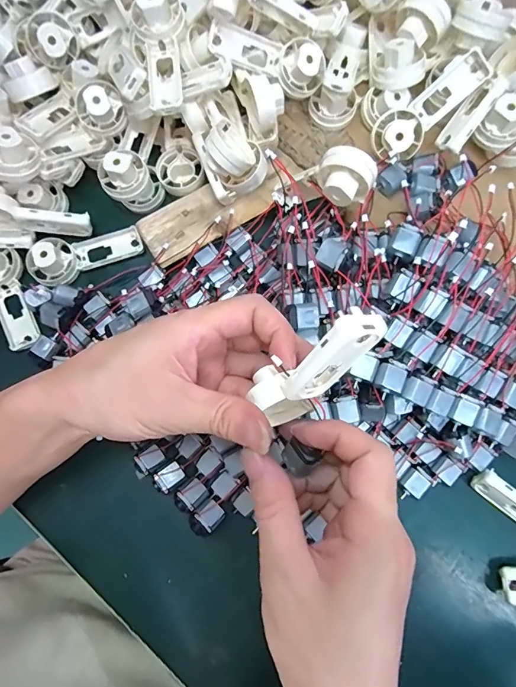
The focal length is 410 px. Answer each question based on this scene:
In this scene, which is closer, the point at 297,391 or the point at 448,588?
the point at 297,391

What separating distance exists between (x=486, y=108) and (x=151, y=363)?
310 mm

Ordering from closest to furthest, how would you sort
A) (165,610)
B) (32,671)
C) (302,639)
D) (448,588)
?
(302,639) → (32,671) → (165,610) → (448,588)

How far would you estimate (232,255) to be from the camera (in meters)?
0.340

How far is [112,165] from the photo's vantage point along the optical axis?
325mm

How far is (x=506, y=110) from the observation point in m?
0.302

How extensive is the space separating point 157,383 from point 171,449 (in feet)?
0.434

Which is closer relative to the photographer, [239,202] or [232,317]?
[232,317]

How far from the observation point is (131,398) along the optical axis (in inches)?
7.93

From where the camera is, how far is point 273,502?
196 millimetres

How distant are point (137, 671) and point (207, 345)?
0.957 ft

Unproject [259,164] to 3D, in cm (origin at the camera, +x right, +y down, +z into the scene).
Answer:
(0.1, -13.9, 31.8)

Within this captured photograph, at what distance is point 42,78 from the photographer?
0.328 metres

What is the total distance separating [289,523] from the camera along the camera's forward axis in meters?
0.191

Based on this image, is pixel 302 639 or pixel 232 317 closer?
pixel 302 639

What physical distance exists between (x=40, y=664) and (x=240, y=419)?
234 millimetres

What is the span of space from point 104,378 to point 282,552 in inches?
4.64

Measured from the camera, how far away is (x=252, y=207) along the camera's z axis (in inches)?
13.80

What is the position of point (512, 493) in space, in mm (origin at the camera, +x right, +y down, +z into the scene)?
(183, 108, 296)

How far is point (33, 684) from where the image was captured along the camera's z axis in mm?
260

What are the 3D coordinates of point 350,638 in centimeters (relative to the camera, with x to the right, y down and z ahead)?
(3.7, 12.0, 16.7)

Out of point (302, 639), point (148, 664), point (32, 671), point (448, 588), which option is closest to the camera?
point (302, 639)

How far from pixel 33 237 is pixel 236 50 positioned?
8.76 inches
